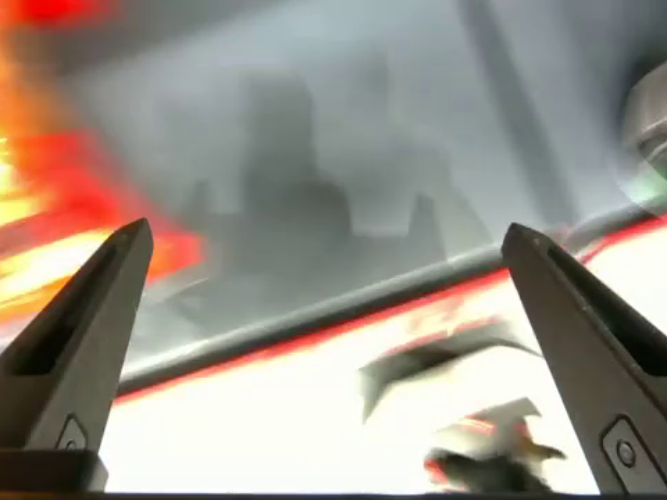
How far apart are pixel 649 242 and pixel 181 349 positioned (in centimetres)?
20.6

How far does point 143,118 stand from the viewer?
0.668 feet

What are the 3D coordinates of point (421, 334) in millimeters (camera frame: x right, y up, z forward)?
(38, -37, 203)

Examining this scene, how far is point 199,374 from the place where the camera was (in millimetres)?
193

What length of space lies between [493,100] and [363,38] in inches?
2.56

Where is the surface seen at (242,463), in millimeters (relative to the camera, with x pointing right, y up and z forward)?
(-42, -99, 205)

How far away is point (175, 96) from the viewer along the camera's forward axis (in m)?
0.205

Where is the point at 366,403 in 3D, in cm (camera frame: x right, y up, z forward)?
(1.5, -7.0, 20.6)

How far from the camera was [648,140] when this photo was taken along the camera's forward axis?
0.188 meters

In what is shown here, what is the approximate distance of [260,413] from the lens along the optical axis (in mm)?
203

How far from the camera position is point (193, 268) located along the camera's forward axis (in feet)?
0.643

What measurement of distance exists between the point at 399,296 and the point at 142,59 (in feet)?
0.527

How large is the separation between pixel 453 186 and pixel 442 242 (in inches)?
1.00

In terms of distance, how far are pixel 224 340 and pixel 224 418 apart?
0.038m

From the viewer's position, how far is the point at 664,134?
180 millimetres

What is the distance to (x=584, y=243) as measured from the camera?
20.2 centimetres

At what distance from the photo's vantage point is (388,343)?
0.202 m

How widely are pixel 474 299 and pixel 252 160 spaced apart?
11.5 centimetres
